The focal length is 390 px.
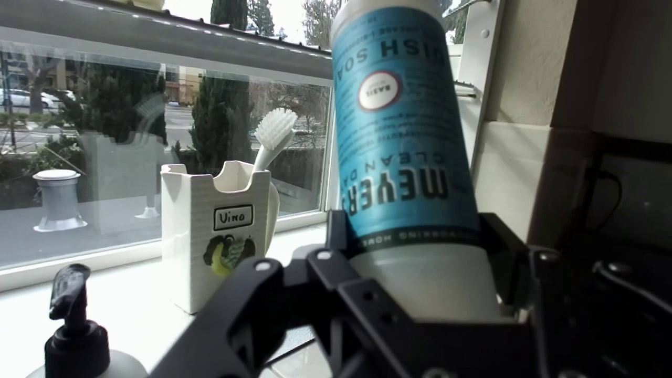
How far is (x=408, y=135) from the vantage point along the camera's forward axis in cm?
14.6

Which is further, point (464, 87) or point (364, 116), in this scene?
point (464, 87)

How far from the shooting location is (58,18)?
264 mm

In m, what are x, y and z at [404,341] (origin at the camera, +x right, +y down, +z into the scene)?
(0.013, 0.030, 0.078)

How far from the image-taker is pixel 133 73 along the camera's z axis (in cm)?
69.6

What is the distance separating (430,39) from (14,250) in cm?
64.4

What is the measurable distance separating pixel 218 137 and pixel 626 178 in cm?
86.4

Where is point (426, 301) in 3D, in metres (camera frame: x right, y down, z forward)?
(0.028, 0.035, 0.123)

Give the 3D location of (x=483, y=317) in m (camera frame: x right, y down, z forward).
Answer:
(0.046, 0.040, 0.122)

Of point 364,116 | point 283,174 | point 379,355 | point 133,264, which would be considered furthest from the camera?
point 283,174

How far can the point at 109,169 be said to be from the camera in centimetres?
67.8

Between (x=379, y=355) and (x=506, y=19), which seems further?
(x=506, y=19)

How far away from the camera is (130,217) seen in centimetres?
70.0

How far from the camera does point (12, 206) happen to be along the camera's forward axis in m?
0.56

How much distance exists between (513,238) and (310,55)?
324mm

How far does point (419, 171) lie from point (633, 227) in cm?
90.5

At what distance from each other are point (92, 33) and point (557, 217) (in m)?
0.80

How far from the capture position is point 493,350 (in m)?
0.09

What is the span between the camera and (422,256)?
129 millimetres

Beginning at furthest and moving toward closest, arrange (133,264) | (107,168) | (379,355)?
1. (107,168)
2. (133,264)
3. (379,355)

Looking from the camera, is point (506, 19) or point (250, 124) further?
point (250, 124)

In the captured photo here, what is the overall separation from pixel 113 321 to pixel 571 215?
0.87 metres

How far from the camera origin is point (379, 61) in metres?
0.16
